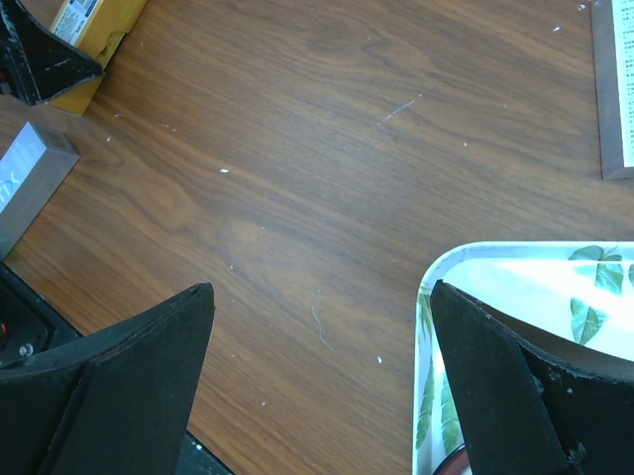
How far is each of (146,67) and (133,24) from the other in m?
0.050

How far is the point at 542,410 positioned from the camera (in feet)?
0.238

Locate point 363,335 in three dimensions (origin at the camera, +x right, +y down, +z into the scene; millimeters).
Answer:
(30, 72, 306)

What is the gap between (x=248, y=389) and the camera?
1.112 ft

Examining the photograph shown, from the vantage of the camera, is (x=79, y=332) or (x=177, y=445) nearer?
(x=177, y=445)

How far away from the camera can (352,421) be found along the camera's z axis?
0.307 m

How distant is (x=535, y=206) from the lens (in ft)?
0.881

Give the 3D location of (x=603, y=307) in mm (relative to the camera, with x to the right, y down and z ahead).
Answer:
(180, 41, 248)

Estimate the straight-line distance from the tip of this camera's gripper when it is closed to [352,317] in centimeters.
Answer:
16.7

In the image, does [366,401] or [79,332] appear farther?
[79,332]

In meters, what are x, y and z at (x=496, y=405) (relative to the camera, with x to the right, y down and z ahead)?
(0.041, 0.039, 0.092)

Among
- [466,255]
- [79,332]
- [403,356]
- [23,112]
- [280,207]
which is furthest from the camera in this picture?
[23,112]

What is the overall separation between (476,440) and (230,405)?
11.20 inches

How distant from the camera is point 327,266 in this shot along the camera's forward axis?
318 mm

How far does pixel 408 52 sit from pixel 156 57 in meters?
0.254

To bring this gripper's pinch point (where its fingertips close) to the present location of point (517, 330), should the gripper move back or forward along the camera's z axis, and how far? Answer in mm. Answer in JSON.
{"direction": "back", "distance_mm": 56}

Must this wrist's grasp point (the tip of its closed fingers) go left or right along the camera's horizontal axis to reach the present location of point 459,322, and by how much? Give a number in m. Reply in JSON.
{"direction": "right", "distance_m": 0.042}

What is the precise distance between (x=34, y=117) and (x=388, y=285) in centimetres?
45.1

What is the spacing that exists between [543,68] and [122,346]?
1.008ft

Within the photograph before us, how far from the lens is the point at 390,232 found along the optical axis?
30.2 cm

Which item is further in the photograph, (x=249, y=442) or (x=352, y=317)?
(x=249, y=442)

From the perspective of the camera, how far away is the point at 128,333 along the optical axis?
93 millimetres

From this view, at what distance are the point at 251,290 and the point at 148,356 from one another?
0.811ft

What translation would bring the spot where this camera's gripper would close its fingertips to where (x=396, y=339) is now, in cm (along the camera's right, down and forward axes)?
(5.6, 5.6, 14.8)

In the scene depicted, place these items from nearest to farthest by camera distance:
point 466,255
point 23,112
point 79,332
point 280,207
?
point 466,255 < point 280,207 < point 79,332 < point 23,112

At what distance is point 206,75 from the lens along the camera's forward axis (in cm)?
36.7

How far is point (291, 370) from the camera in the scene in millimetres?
326
